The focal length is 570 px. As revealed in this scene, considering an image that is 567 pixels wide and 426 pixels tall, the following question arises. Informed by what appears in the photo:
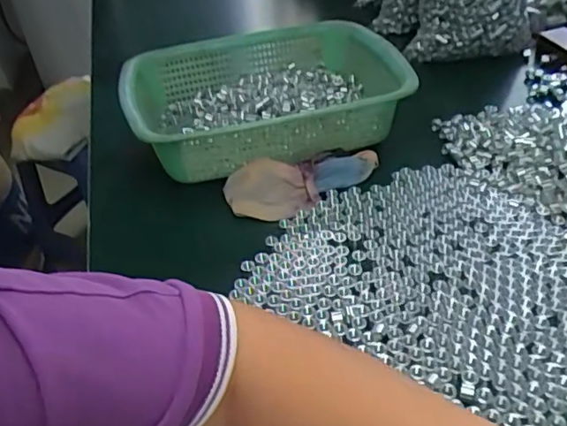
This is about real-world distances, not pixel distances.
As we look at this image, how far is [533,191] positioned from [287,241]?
9.50 inches

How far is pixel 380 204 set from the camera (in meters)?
0.558

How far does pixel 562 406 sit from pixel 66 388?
31.7 centimetres

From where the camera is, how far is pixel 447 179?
0.579 metres

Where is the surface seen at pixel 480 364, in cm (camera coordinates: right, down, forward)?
(14.2, 10.9, 41.2)

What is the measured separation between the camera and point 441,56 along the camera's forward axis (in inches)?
30.38

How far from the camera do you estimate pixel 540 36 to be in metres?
0.775

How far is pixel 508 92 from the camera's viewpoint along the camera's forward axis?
718 mm

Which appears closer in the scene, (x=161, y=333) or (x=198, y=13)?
(x=161, y=333)

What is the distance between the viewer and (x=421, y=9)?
76.9 cm

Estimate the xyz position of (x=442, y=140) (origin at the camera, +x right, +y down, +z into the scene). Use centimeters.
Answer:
(18.0, -8.2, 64.4)

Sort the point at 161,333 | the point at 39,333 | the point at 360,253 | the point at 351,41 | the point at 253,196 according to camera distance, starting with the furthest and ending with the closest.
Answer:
the point at 351,41 > the point at 253,196 > the point at 360,253 > the point at 161,333 > the point at 39,333

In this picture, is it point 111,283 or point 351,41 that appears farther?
point 351,41

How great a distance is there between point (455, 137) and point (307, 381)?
420 mm

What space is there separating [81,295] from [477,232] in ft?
1.210

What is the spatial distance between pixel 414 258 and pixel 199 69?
0.382 metres

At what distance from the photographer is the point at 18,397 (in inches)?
9.08

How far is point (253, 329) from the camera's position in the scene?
1.042 ft

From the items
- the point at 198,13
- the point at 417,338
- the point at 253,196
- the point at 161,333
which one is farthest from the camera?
the point at 198,13

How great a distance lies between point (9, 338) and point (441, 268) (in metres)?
0.357

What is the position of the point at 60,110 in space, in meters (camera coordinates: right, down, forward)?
(-0.564, -0.258, 1.442)

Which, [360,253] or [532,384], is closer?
[532,384]

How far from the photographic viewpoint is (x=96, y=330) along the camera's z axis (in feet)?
0.852
